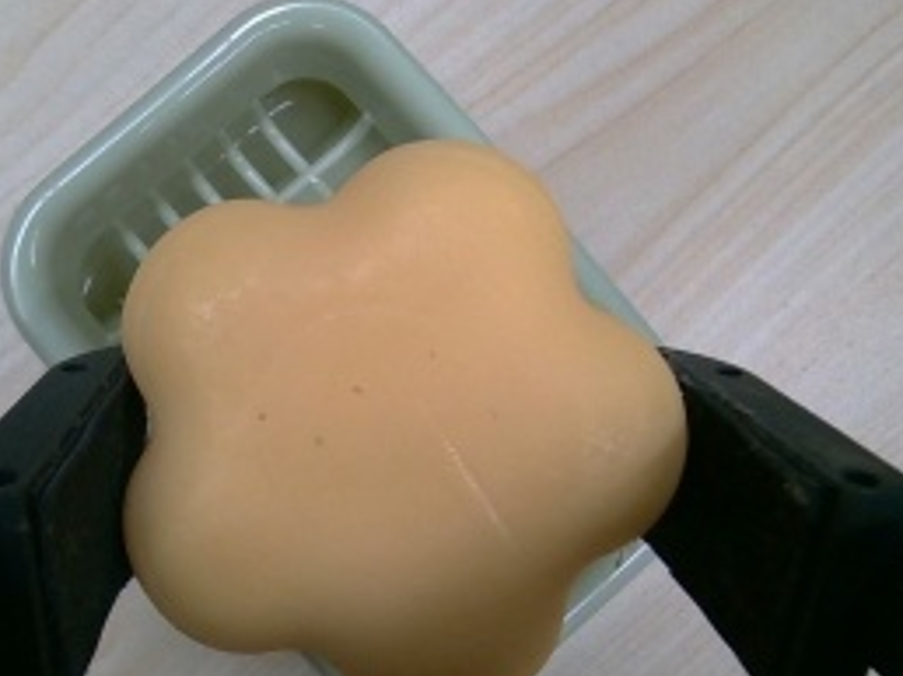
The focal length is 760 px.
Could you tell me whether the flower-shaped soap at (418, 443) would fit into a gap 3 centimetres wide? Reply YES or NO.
NO
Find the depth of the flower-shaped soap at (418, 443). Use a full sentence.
From the lens, the flower-shaped soap at (418, 443) is about 3.1 inches away.
